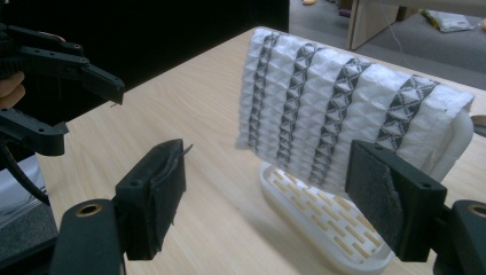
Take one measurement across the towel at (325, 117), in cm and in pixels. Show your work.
True size ≈ 14.0 cm
Edges: (242, 90), (439, 155)
Apparent size = sqrt((439 - 242)^2 + (155 - 90)^2) = 207 px
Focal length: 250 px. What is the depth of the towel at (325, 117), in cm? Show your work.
Depth = focal length * true size / apparent size = 250 * 14.0 / 207 = 16.9 cm
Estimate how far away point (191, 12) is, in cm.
121.5
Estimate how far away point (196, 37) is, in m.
1.30
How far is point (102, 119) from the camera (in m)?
0.48
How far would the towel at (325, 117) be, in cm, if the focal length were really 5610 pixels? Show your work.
Depth = focal length * true size / apparent size = 5610 * 14.0 / 207 = 379.4 cm
